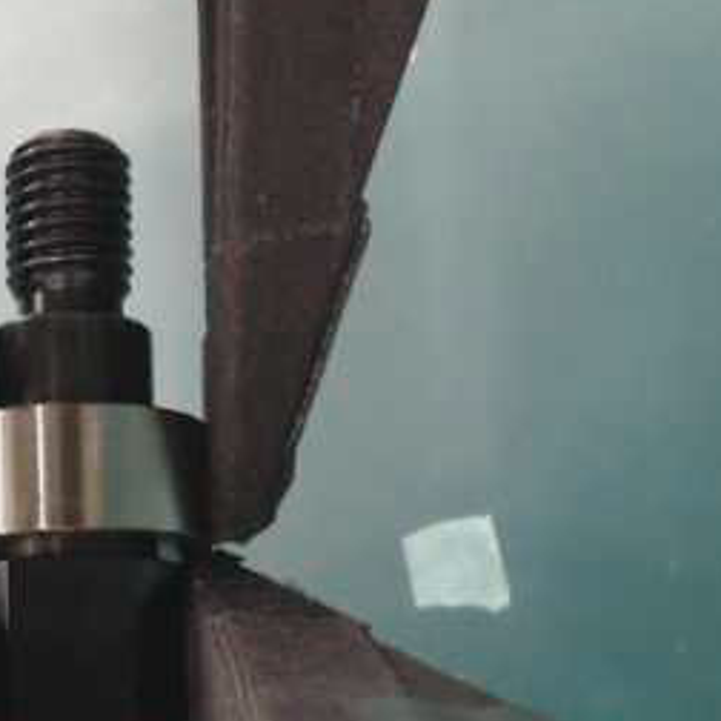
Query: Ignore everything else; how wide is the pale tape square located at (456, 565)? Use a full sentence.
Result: To fit around the pale tape square located at (456, 565), the fingers should spread 0.5 in.
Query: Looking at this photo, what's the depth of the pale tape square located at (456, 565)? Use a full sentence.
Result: In camera coordinates, the pale tape square located at (456, 565) has a depth of 8.7 in.
